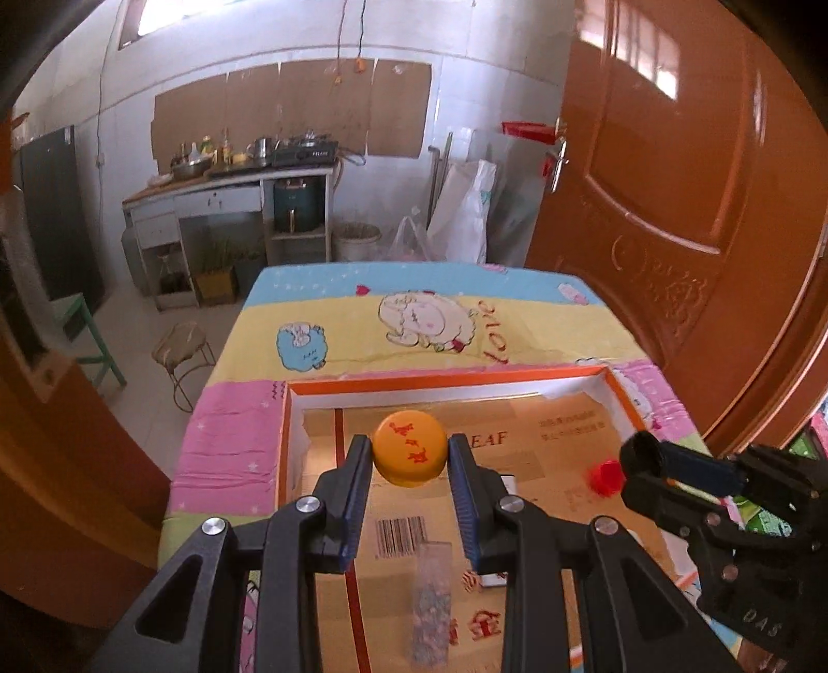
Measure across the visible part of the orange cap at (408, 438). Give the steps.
Physical size: about 3.0 cm
Endpoints: (406, 409), (413, 487)
Size in the image = sqrt((413 - 406)^2 + (487 - 409)^2) = 78 px
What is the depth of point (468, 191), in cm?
121.2
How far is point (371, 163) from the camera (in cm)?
162.0
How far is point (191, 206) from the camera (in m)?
1.151
